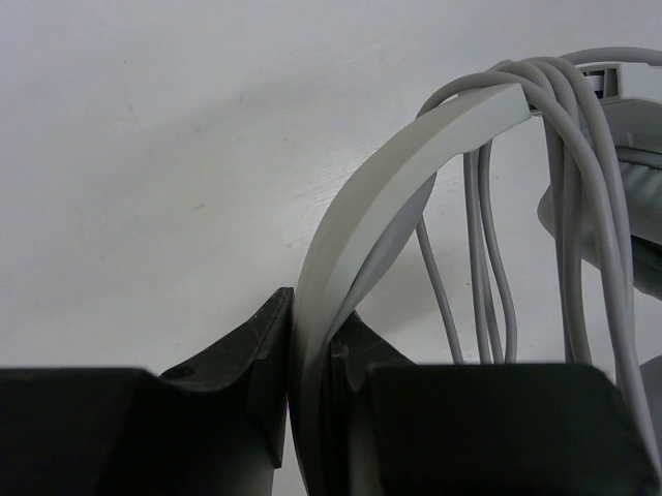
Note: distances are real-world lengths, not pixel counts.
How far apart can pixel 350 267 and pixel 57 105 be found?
0.35 meters

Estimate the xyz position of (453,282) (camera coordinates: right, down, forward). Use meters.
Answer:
(0.103, 0.025, 0.349)

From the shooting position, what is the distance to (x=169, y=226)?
0.33m

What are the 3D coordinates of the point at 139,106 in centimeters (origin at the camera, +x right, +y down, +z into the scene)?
(-16.3, -12.3, 33.5)

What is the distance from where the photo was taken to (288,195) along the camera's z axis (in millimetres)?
341

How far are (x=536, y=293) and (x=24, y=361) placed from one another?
430 millimetres

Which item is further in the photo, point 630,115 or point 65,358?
point 65,358

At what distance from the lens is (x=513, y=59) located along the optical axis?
363mm

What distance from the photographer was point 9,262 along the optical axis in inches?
12.68

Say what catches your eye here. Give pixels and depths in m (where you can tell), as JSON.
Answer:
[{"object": "headband", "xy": [413, 176], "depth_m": 0.097}, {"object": "thin grey cable", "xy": [495, 258]}]

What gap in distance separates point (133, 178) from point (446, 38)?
29.7cm

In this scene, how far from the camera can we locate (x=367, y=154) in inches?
13.70

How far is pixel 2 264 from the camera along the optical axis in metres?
0.32

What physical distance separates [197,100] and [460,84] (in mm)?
277

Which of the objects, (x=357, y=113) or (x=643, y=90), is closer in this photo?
(x=643, y=90)

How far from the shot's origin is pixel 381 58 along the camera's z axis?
1.159ft

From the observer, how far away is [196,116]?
0.34 metres

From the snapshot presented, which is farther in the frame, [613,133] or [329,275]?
[613,133]
